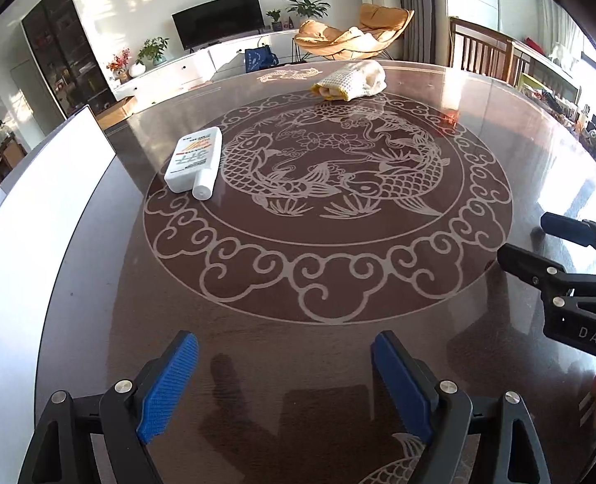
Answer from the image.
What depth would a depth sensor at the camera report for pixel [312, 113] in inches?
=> Approximately 10.7 inches
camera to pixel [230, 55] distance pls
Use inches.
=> Approximately 80.6 inches
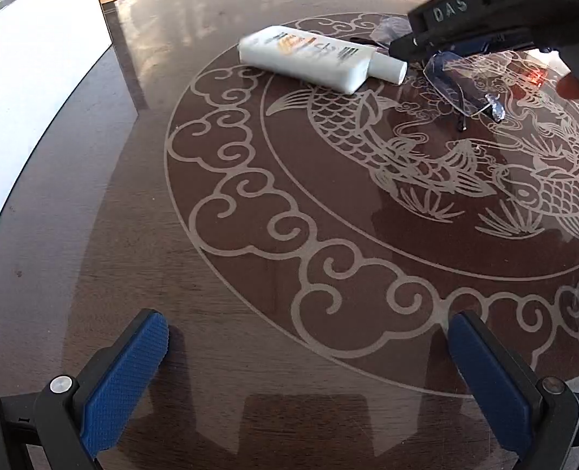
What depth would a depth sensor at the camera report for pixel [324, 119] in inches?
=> Approximately 6.9 inches
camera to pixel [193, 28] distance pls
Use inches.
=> Approximately 10.3 inches
